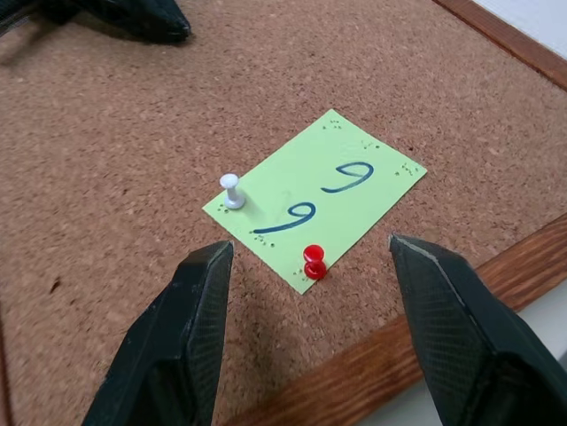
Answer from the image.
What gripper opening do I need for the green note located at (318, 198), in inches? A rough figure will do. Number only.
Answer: 2
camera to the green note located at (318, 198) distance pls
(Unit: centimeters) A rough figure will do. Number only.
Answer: 14
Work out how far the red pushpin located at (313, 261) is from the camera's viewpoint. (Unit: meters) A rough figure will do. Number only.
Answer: 0.12
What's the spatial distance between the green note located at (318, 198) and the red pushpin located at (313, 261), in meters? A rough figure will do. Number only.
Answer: 0.03
